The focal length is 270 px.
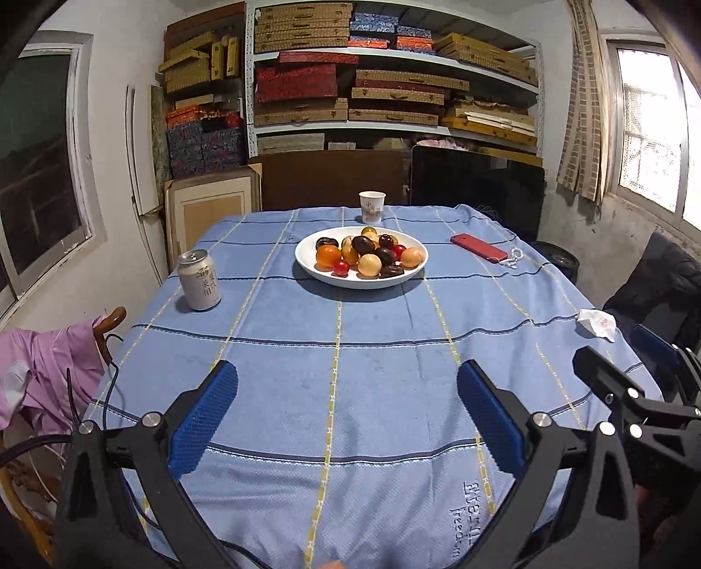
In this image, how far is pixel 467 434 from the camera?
0.23m

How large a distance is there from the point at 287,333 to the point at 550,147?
2.06 m

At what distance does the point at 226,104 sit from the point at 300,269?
1.96 m

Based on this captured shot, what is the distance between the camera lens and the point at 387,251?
1.562 feet

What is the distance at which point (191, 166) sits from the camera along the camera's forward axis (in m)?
1.41

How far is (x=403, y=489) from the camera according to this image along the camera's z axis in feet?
0.61

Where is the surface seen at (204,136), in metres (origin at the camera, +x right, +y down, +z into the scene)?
(-0.895, -0.960, 1.328)

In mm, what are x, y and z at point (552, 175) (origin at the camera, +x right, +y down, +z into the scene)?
(1444, -792, 1356)

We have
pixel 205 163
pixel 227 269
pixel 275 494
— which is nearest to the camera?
pixel 275 494

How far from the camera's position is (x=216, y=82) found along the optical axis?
1180mm

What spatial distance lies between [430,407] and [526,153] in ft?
6.43

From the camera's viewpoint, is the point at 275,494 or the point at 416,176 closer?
the point at 275,494

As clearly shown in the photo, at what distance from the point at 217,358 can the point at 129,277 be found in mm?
1339

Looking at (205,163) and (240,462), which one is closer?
(240,462)

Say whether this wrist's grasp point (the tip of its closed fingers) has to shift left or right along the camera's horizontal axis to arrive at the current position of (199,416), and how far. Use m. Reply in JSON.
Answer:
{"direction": "left", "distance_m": 0.049}

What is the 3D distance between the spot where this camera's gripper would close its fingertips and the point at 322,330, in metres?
0.25

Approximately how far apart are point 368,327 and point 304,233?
391 millimetres

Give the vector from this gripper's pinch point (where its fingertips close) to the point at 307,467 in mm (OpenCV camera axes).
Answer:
(-35, 131, 77)

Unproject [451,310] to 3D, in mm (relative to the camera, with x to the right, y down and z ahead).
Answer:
(169, 36, 413)

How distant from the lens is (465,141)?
1.44 metres

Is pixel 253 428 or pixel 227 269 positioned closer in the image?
pixel 253 428

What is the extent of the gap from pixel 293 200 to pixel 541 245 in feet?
5.28

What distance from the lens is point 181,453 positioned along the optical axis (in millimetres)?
57

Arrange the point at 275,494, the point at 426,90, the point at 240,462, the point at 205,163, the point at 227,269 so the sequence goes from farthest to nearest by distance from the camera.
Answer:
1. the point at 205,163
2. the point at 426,90
3. the point at 227,269
4. the point at 240,462
5. the point at 275,494

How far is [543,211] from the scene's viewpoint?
154.2 centimetres

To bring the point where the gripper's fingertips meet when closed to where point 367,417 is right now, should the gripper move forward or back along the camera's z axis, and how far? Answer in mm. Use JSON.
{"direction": "forward", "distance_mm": 129}

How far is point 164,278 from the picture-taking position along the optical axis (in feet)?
4.92
